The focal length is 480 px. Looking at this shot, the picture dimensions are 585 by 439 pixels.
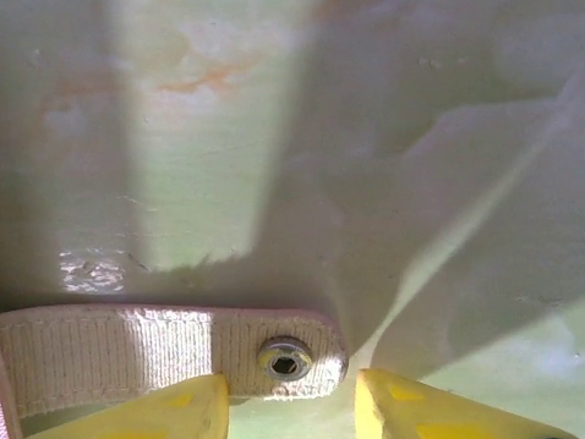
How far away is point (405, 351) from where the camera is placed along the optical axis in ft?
0.306

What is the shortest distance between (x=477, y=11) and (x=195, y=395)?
76 millimetres

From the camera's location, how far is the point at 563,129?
7.9 centimetres

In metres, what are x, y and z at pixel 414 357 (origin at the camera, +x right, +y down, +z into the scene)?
(0.024, 0.027, 0.094)

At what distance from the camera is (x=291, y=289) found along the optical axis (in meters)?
0.087

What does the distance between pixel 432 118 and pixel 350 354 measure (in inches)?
1.84

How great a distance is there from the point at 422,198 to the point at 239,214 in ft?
0.103

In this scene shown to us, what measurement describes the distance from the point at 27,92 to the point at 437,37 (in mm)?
64

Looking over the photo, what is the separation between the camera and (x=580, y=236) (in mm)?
86

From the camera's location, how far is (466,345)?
0.307 ft

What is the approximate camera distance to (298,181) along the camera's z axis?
80 mm

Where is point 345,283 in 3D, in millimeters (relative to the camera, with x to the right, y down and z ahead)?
(10, 12, 87)

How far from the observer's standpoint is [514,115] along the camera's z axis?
78mm

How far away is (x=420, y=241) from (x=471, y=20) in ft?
0.121

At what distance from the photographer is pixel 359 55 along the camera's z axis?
0.073 metres

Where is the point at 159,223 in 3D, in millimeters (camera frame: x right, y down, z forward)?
(-23, 1, 81)

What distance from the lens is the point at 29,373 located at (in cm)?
8.7

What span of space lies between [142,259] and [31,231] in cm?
1.9
